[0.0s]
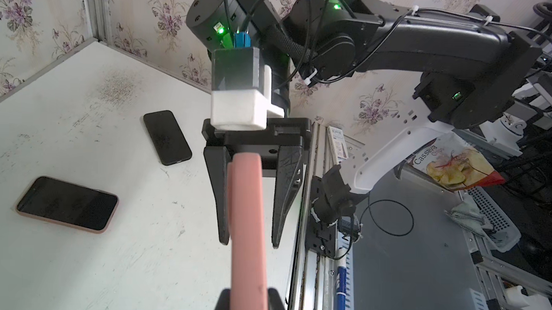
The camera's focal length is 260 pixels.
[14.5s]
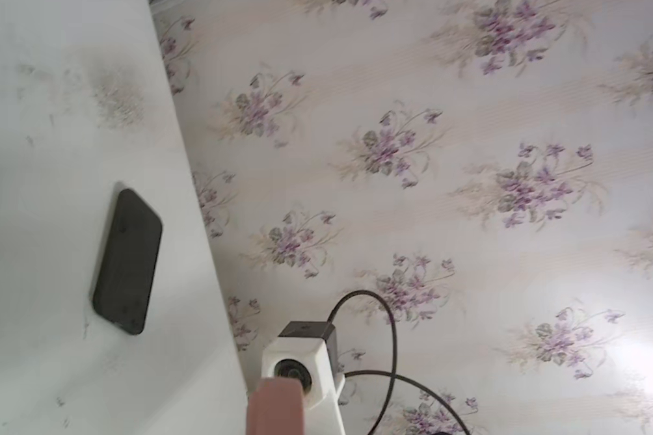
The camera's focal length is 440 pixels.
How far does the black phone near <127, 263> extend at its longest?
around 15.2 centimetres
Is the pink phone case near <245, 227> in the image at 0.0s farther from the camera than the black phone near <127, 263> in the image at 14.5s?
no
